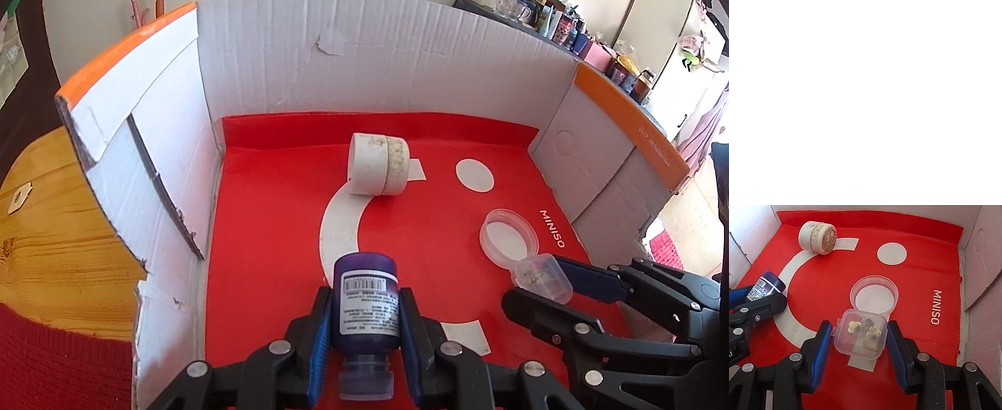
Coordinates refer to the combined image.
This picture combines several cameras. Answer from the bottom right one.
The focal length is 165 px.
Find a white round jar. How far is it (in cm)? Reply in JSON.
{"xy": [817, 237], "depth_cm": 16.0}
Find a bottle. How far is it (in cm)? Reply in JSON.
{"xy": [766, 285], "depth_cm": 13.4}
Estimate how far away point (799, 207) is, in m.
0.20
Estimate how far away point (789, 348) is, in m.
0.13
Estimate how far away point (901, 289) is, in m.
0.15
